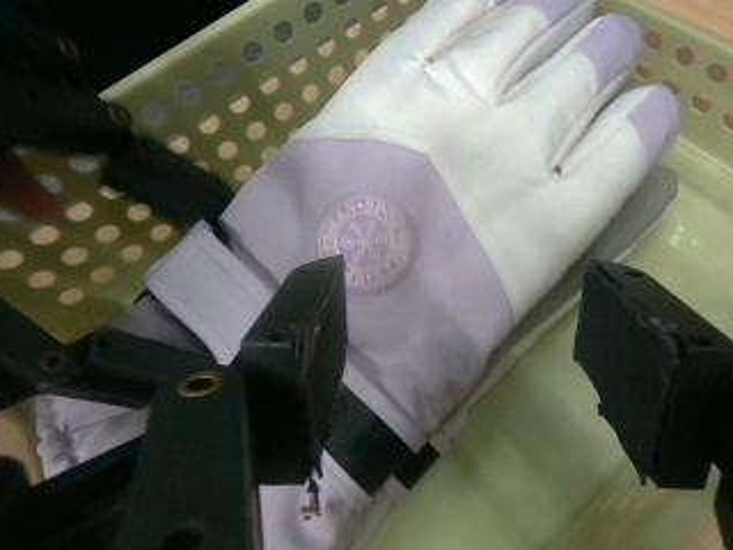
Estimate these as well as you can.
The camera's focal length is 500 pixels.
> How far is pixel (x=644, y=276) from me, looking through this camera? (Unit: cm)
Roughly 8.7 cm from the viewpoint.
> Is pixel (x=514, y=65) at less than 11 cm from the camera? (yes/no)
no
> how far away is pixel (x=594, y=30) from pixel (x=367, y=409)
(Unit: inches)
I'd say 6.0 in.
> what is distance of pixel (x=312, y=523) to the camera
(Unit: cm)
Maybe 12.6 cm.
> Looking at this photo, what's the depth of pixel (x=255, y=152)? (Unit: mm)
Close to 230 mm.
